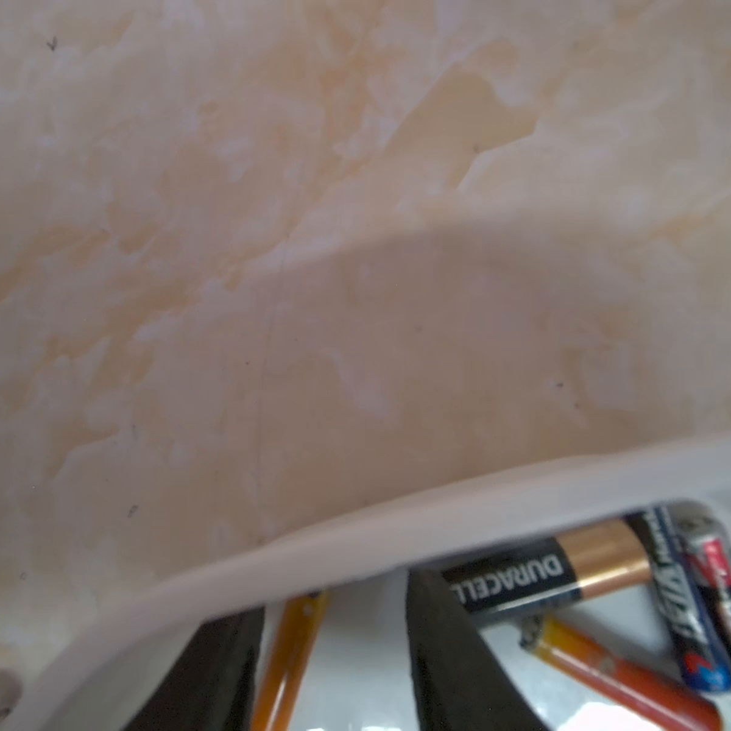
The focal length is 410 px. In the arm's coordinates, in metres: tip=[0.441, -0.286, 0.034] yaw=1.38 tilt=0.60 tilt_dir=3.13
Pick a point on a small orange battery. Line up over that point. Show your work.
Small orange battery: at (661, 699)
Where the gripper would land: (336, 567)
Gap right in the picture ≈ 0.074 m
Gap up in the picture ≈ -0.021 m
Picture right, in the arm's axes = (cos(yaw), sin(yaw)) = (cos(1.38), sin(1.38)) = (0.190, 0.982)
Picture up, in the arm's axes = (-sin(yaw), cos(yaw)) = (-0.982, 0.190)
Move = gap right × picture right + gap up × picture up = 0.074 × (0.190, 0.982) + (-0.021) × (-0.982, 0.190) = (0.035, 0.069) m
Target = tip + move = (0.441, -0.286) + (0.035, 0.069) = (0.476, -0.217) m
Length of the move = √(0.035² + 0.069²) = 0.077 m
Lined up before the move (within 0.02 m)? 0.077 ≥ 0.02, so no
